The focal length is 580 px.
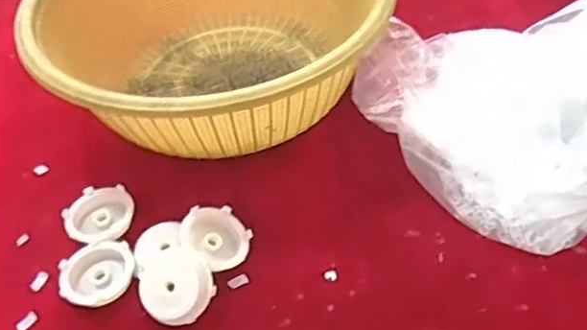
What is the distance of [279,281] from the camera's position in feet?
1.604

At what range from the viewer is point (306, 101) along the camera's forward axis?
51.4 centimetres

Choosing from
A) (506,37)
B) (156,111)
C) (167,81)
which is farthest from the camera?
(167,81)

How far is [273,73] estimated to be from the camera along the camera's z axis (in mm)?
636

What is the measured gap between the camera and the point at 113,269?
0.505 m

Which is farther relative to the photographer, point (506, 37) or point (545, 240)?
point (506, 37)

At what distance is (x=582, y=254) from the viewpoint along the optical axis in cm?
47.8

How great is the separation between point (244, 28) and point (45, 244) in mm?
347

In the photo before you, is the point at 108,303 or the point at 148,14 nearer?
the point at 108,303

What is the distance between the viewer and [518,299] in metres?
0.458

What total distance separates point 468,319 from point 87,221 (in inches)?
13.34

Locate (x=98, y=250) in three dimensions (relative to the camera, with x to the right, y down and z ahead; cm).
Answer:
(-16.6, 7.3, 51.0)

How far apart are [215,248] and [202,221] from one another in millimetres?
26

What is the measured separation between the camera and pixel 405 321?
0.456 metres

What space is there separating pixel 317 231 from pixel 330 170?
0.225ft

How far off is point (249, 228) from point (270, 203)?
0.035 m

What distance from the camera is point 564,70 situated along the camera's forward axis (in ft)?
1.629

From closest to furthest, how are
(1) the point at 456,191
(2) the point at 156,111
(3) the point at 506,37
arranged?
(2) the point at 156,111 → (1) the point at 456,191 → (3) the point at 506,37

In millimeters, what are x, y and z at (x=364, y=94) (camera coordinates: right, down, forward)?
(74, -73, 600)

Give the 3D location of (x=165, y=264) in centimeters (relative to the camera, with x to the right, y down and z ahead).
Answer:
(-10.2, 7.9, 47.9)

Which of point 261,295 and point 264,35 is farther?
point 264,35

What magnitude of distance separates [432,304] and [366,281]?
55 mm

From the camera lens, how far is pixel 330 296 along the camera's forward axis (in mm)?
476
